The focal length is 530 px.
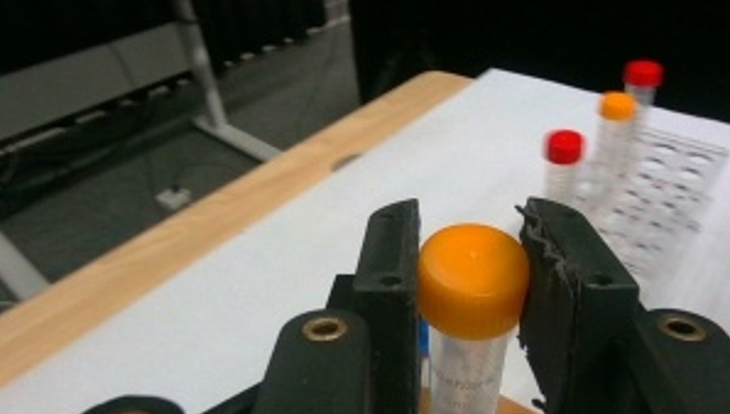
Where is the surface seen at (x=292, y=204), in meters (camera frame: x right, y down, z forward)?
(-0.061, -0.002, 0.475)

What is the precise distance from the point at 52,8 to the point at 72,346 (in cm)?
182.5

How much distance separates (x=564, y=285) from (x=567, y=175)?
22.7 cm

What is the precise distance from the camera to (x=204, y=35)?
2.313 metres

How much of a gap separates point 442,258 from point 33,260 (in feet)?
5.457

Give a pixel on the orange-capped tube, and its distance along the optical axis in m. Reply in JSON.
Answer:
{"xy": [469, 339], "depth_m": 0.088}

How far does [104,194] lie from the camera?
1.724m

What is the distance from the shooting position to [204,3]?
2.266 m

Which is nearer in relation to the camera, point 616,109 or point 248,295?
point 616,109

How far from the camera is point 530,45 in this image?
3.678 feet

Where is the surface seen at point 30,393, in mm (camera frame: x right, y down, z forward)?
(-203, 114, 342)

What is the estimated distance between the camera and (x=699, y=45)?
2.745 ft

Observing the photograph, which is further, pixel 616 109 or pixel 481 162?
pixel 481 162

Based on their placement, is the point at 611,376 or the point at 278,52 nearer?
the point at 611,376

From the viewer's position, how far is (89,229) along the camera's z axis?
1583 mm

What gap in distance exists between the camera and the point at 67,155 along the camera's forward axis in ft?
6.338

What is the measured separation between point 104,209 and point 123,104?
2.187ft

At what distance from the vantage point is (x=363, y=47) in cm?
156.9
